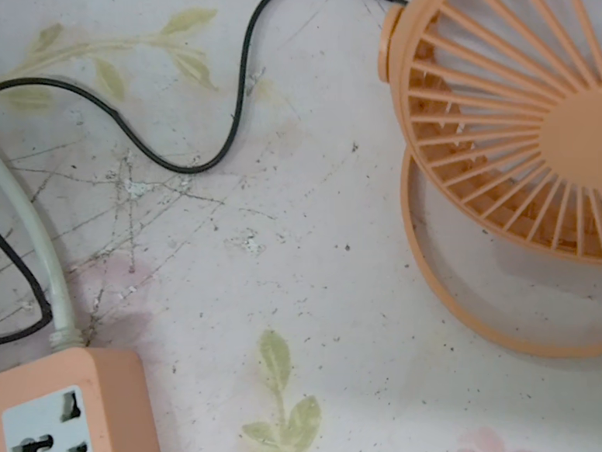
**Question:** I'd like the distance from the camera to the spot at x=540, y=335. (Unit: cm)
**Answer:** 20.4

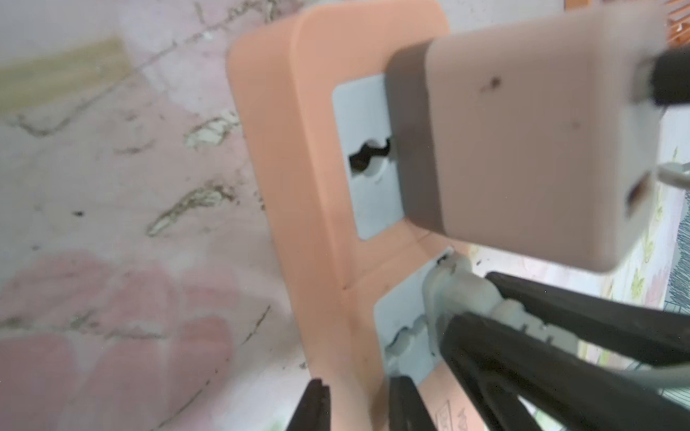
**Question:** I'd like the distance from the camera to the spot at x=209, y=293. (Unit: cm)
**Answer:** 9.6

